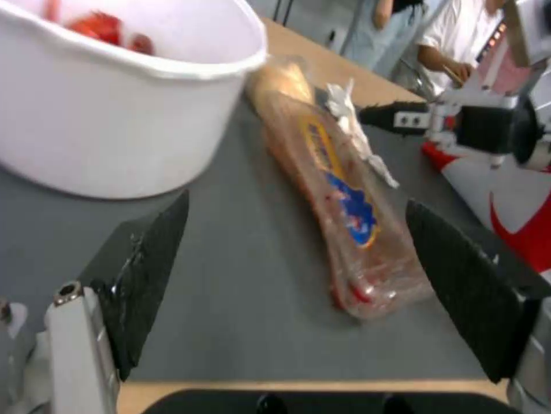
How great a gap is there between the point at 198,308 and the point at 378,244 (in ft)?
0.502

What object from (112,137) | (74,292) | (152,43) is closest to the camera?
(74,292)

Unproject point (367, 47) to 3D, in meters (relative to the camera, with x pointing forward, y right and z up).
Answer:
(1.638, 0.538, 0.698)

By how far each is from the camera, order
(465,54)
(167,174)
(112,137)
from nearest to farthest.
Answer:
(112,137) < (167,174) < (465,54)

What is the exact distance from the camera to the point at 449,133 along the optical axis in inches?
9.08

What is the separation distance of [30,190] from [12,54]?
79mm

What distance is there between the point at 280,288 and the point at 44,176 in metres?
0.169

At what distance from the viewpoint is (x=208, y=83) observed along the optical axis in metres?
0.169

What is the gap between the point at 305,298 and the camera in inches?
8.53

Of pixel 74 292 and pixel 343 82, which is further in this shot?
pixel 343 82

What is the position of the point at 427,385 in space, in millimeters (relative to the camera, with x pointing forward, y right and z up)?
(214, 116, -103)

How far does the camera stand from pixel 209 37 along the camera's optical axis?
290mm

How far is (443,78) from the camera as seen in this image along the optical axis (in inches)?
66.04

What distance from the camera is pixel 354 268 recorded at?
0.690 ft

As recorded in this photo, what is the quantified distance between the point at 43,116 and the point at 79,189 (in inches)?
1.82

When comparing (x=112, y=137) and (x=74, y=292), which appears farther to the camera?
(x=112, y=137)

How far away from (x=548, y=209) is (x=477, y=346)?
370 millimetres

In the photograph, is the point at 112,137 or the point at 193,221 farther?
the point at 193,221

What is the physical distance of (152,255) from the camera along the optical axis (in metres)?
0.095

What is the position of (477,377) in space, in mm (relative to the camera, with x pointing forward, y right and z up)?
(238, 173, -110)

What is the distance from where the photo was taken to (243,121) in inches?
13.09

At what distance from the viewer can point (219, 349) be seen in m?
0.170

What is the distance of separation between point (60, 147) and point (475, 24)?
7.447ft
